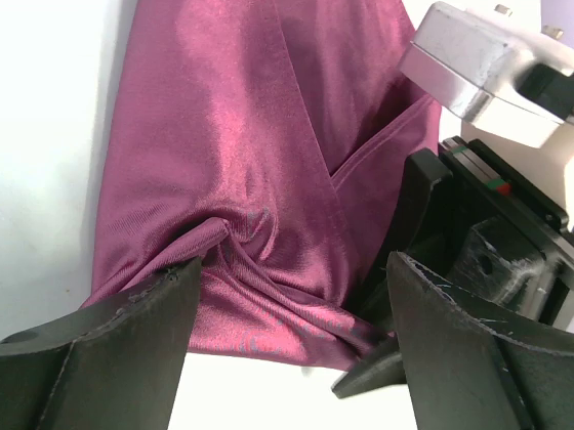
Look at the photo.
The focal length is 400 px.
Quick one: depth of the spot at pixel (353, 160)?
A. 19 in B. 13 in C. 9 in
-> C.
Is the distance from the camera to the spot at pixel (544, 271) greater than the distance to the spot at pixel (233, 24)?
A. Yes B. No
-> B.
the camera and the spot at pixel (114, 105) less than 3 in apart?
A. No B. Yes
-> A.
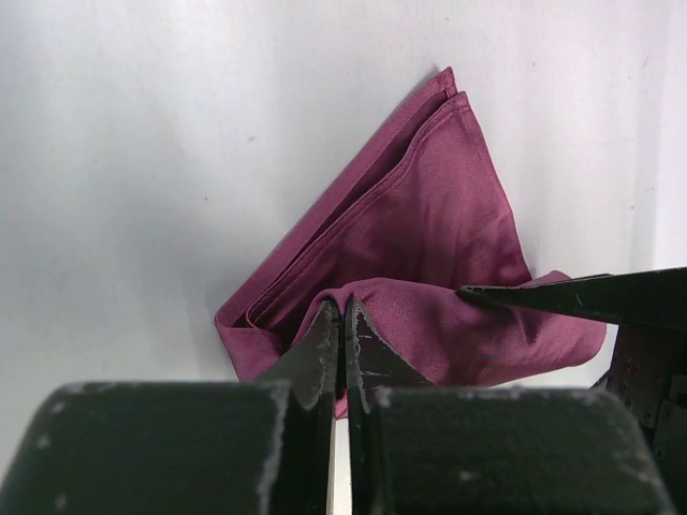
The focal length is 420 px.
Quick one: depth of the spot at pixel (390, 212)?
A. 8 in B. 4 in
-> A.
Is the distance from the camera to the spot at pixel (108, 310) greater than the distance to the spot at pixel (586, 123)?
A. Yes B. No
-> B.
the camera and the spot at pixel (491, 127) less than 4 in apart?
A. No B. Yes
-> A.
